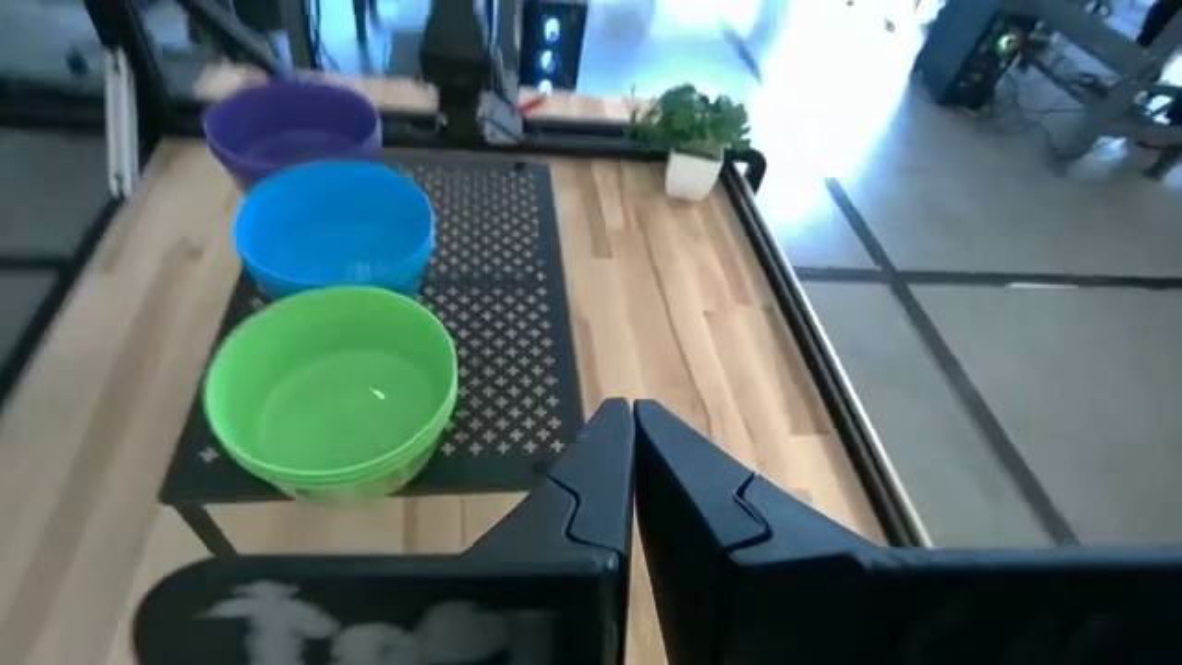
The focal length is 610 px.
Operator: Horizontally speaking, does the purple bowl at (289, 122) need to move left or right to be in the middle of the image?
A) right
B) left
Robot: A)
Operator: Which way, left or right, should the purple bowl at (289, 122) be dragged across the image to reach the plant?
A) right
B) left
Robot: A)
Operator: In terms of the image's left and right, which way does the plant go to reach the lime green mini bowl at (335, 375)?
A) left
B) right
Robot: A)
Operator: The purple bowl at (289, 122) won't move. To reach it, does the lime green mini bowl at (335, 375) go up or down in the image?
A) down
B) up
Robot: B)
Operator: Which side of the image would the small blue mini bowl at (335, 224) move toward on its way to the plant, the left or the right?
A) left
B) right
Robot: B)
